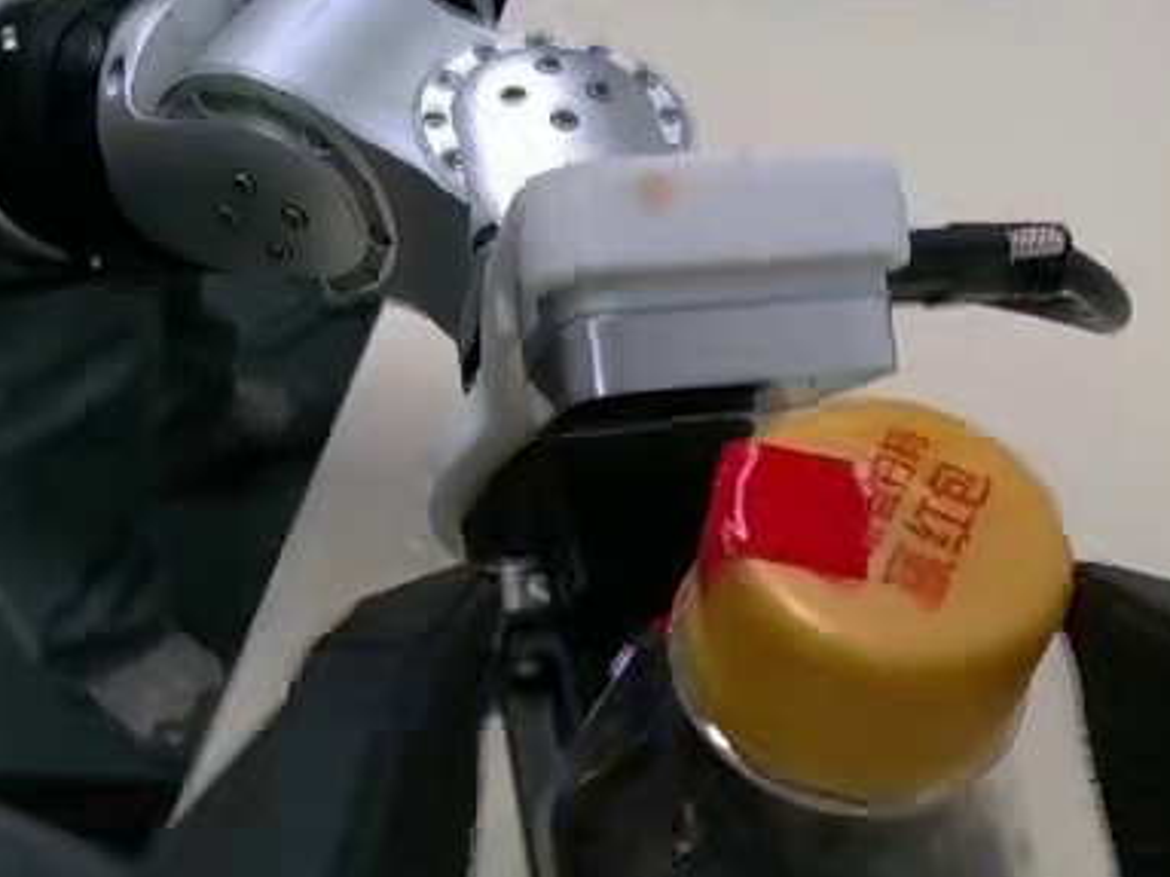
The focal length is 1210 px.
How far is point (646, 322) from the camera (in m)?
0.134
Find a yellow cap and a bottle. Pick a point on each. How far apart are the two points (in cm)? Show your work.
Yellow cap: pixel (859, 686), depth: about 8.5 cm
Bottle: pixel (783, 860), depth: about 10.4 cm
Difference across the image: about 1.8 cm
Depth difference = 10.4 - 8.5 = 1.9 cm
Total distance = sqrt(difference across the image^2 + depth difference^2) = sqrt(1.8^2 + 1.9^2) = 2.6 cm
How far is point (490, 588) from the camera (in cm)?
9.7
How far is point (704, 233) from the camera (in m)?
0.133
